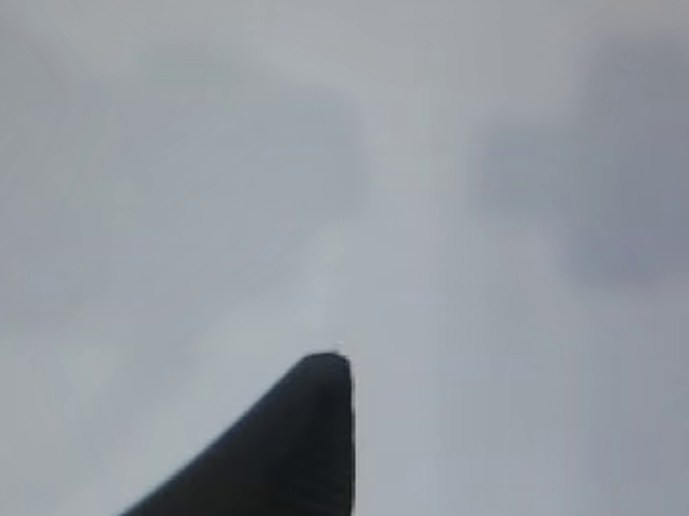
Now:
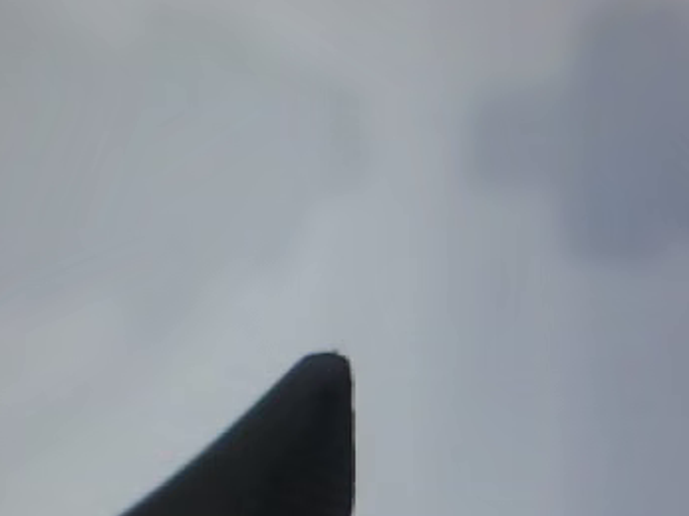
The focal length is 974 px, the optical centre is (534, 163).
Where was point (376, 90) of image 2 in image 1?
[384, 161]
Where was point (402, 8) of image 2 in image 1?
[409, 82]
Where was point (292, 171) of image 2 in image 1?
[301, 241]
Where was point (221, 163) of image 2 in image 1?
[232, 233]
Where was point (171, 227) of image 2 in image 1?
[182, 296]
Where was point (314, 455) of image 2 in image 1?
on the gripper
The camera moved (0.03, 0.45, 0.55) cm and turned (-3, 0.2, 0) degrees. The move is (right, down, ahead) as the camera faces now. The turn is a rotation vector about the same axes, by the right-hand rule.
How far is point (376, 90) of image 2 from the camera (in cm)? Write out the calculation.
Match in image 1: (384, 161)
Lens distortion: small
Without the rotation = (384, 161) rotated by (3, -0.2, 0) degrees = (380, 110)
Disparity in y = 110 − 90 = 20 px
Pixels from centre = 110 − 163 = -53 px
Depth = (focal length × move down − pixels from centre × move ahead) ÷ disparity = (974 × 0.45 − (-53) × 0.55) ÷ 20 = (438.3 − (-29.15)) ÷ 20 = 467.45 ÷ 20 = 23.4 cm
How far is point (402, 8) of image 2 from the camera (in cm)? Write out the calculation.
Match in image 1: (409, 82)
Lens distortion: small
Without the rotation = (409, 82) rotated by (3, -0.2, 0) degrees = (405, 30)
Disparity in y = 30 − 8 = 22 px
Pixels from centre = 30 − 163 = -133 px
Depth = (focal length × move down − pixels from centre × move ahead) ÷ disparity = (974 × 0.45 − (-133) × 0.55) ÷ 22 = (438.3 − (-73.15)) ÷ 22 = 511.45 ÷ 22 = 23.2 cm
